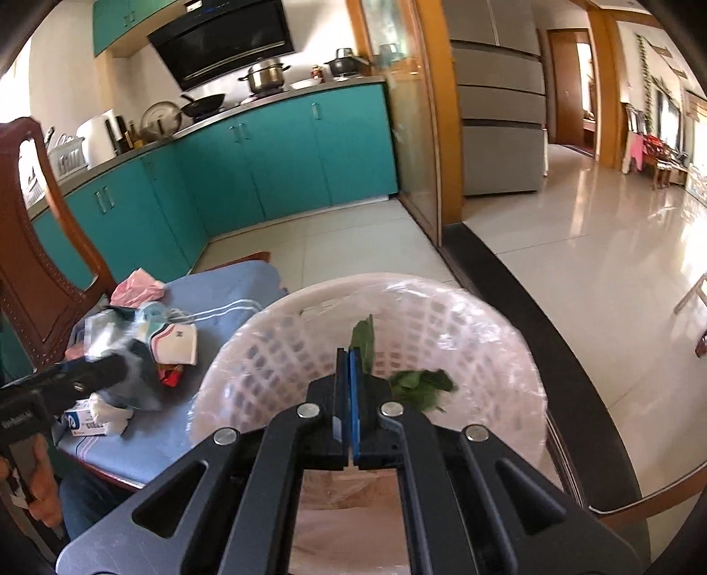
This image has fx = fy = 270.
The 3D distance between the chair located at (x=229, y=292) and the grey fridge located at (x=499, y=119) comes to 164.8 cm.
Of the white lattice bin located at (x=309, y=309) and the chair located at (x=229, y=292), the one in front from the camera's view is the white lattice bin.
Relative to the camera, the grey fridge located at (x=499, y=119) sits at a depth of 118.4 cm.
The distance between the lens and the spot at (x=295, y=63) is 140.0 cm.
